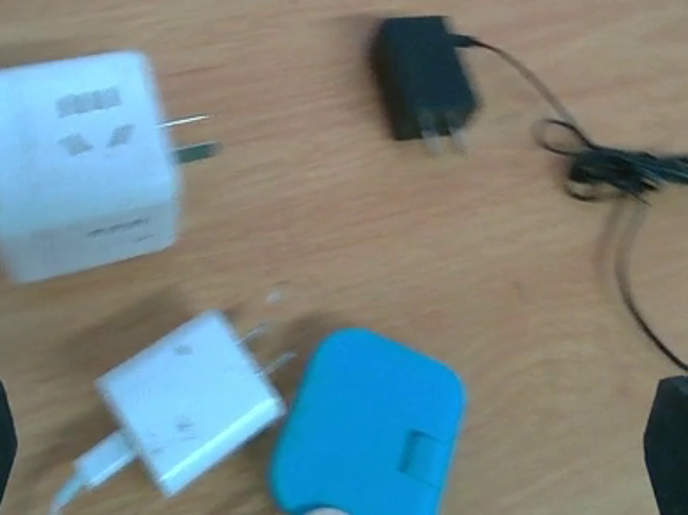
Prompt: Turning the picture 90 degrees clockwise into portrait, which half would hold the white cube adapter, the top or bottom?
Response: top

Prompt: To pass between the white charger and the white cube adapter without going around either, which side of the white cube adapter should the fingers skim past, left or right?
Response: right

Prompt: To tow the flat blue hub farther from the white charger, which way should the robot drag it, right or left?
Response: right

